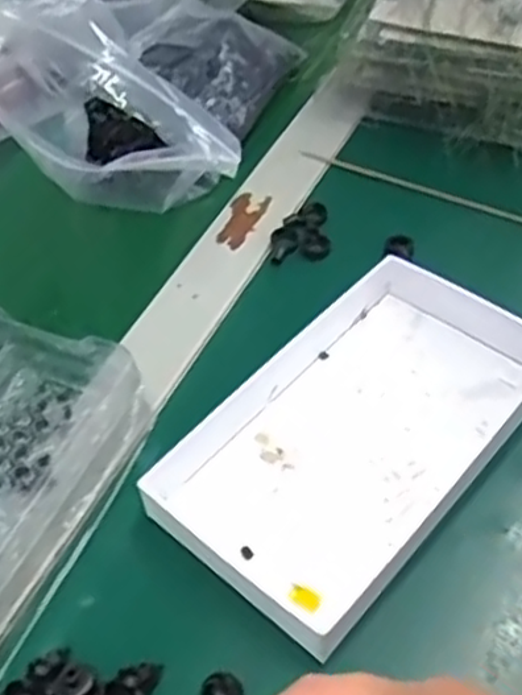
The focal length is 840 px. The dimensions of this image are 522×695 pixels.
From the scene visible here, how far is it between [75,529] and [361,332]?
0.549 feet

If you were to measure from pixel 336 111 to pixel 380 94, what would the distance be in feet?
0.103

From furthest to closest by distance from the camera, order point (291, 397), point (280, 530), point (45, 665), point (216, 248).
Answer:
1. point (216, 248)
2. point (291, 397)
3. point (280, 530)
4. point (45, 665)

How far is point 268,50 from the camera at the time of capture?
56.9 centimetres

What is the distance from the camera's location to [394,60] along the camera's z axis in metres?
0.491

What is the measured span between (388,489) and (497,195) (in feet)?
0.696

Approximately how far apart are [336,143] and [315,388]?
0.646ft

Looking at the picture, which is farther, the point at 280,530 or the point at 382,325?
the point at 382,325

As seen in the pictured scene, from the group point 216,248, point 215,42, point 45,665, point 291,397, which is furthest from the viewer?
point 215,42

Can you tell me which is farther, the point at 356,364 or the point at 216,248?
the point at 216,248

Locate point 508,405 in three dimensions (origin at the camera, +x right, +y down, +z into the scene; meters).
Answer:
(0.113, 0.026, 0.385)

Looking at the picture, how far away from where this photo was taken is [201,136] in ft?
1.390

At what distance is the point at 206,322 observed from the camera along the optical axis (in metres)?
0.436

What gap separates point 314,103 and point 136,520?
1.024ft

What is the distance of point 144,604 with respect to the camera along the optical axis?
0.342 m

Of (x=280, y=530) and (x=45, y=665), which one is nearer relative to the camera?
(x=45, y=665)

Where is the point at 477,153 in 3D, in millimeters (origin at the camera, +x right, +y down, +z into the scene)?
(130, -117, 501)

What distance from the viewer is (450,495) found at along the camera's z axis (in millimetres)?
360

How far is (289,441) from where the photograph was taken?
383 millimetres

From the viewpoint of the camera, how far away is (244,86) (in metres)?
0.548

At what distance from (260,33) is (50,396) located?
0.311 meters

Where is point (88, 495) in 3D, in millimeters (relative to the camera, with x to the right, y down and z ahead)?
(-74, 63, 366)

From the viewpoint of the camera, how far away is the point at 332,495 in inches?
14.35
